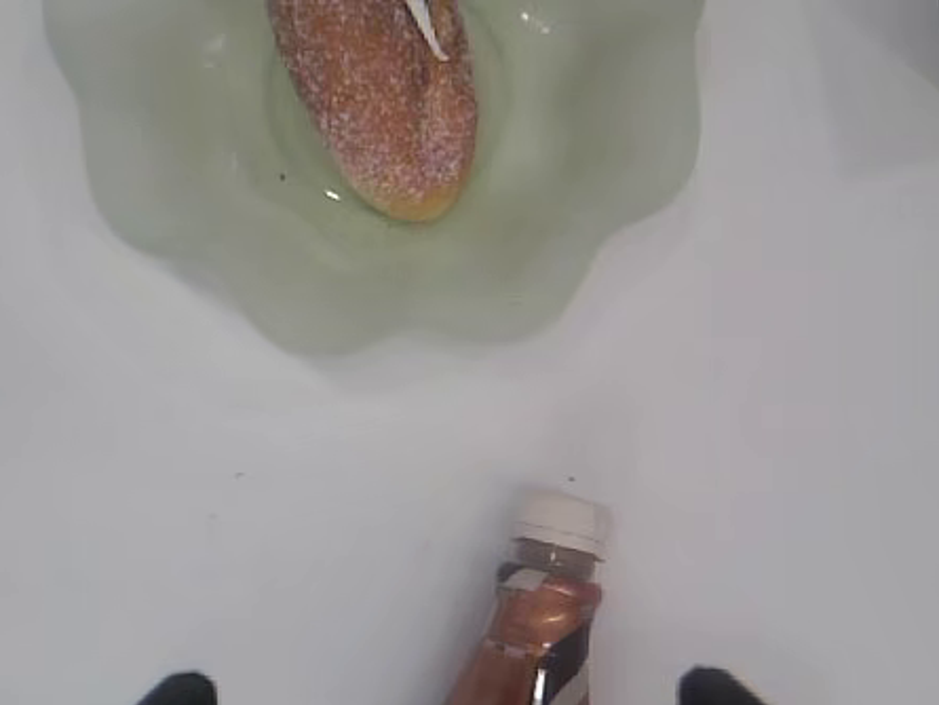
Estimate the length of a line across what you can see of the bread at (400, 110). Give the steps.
Physical size: about 5.8 cm
Edge pixels: (307, 110), (477, 110)
Size in pixels = 477 - 307 = 170 px
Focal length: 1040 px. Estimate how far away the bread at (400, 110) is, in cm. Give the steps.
Depth = focal length * physical size / size in pixels = 1040 * 5.8 / 170 = 35.5 cm
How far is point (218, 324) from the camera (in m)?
0.395
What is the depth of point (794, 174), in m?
0.396
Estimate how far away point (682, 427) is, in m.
0.393
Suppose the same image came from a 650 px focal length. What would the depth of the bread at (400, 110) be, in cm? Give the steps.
Depth = focal length * physical size / size in pixels = 650 * 5.8 / 170 = 22.2 cm
